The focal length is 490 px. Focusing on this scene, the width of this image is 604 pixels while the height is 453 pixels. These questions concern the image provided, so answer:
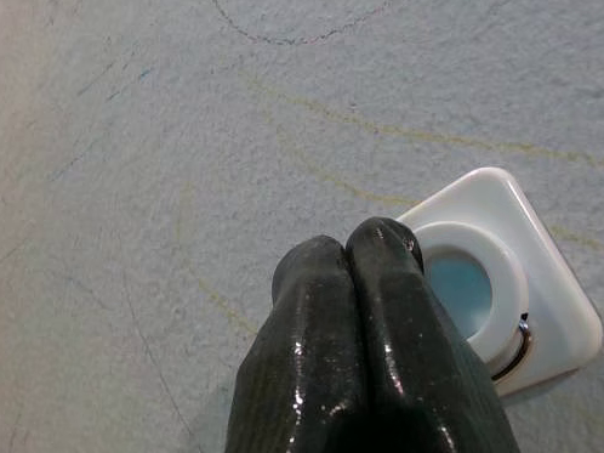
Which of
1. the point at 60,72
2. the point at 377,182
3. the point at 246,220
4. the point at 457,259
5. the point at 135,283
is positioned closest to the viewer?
the point at 457,259

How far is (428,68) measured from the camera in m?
0.11

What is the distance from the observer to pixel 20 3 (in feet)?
0.83

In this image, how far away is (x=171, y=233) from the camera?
0.16 metres

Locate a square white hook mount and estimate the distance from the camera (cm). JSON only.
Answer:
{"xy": [542, 267], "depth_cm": 8.7}

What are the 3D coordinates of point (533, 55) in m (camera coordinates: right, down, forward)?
(0.046, -0.034, 0.096)

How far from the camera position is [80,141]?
0.659ft

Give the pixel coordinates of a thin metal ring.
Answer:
[524, 343]

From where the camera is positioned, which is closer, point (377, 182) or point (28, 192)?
point (377, 182)

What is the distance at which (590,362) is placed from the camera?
8.4 centimetres

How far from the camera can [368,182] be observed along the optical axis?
0.382 ft

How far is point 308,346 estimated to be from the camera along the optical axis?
63mm

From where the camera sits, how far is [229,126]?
0.15 metres

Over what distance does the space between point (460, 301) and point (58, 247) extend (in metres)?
0.17

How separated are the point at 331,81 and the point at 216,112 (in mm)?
43

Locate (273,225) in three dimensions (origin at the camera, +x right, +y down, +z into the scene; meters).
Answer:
(-0.008, 0.000, 0.133)

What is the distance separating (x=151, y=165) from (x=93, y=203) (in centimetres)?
3.6

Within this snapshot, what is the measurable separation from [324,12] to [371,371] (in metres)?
0.10

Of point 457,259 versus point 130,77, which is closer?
point 457,259
